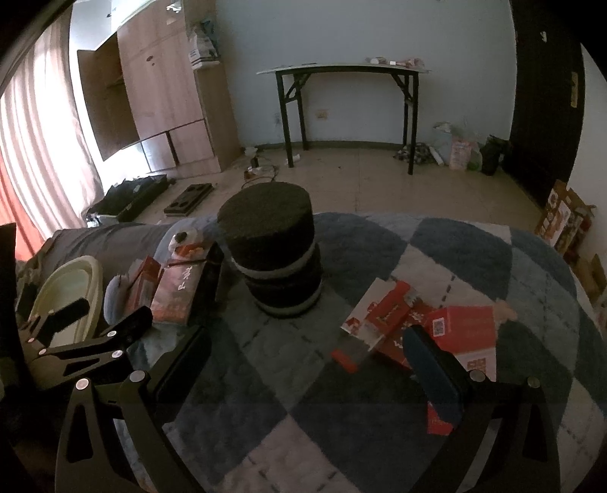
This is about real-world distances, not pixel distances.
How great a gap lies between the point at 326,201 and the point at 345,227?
1068mm

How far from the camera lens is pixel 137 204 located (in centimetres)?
147.3

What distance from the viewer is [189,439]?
153mm

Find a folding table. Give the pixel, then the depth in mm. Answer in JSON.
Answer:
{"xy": [349, 69], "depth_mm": 1097}

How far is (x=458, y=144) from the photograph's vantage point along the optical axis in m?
1.328

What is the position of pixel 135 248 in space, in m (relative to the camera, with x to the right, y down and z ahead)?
(-0.340, -0.036, 0.391)

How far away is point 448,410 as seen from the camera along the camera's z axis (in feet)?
0.197

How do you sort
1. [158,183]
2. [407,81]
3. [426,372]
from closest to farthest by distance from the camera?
[426,372] < [407,81] < [158,183]

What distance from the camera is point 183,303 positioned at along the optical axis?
0.189 meters

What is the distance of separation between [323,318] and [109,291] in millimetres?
330

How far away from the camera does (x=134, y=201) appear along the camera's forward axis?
1442 millimetres

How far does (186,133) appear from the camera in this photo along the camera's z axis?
1515mm

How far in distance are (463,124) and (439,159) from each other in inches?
16.48

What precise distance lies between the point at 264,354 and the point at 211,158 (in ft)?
6.220

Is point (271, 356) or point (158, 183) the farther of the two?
point (158, 183)

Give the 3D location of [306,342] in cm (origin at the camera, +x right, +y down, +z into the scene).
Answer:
(0.2, 6.8, 20.5)

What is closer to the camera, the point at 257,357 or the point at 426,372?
the point at 426,372

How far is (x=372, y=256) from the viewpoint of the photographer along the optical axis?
0.261 metres
